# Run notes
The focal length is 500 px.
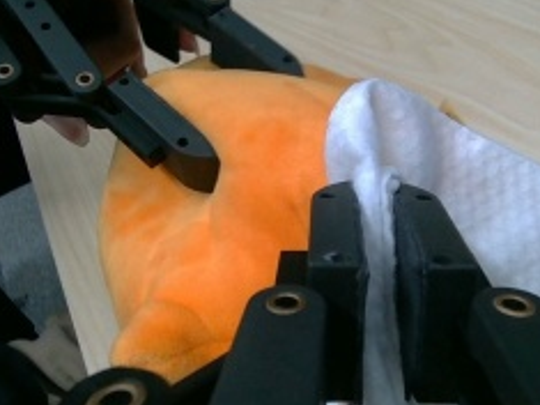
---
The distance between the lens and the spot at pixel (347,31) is 33.5 centimeters.
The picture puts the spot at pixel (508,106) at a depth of 23.6 centimeters.
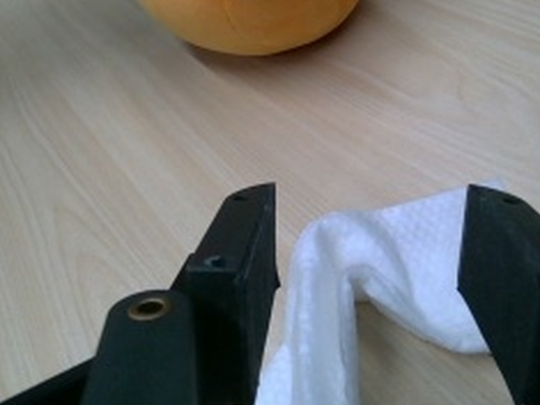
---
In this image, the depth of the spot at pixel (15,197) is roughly 28.6 centimeters.
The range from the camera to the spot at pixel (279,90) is 26.3 centimeters.
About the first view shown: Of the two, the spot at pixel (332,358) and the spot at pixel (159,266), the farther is the spot at pixel (159,266).
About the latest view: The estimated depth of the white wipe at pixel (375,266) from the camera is 16.7 centimeters.
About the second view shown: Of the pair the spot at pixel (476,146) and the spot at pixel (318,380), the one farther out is the spot at pixel (476,146).
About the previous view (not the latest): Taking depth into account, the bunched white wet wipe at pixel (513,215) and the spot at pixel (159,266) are 9.4 centimeters apart.
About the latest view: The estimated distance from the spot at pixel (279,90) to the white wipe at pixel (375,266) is 12.9 centimeters.
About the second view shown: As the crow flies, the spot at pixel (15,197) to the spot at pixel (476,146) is 24.0 centimeters.
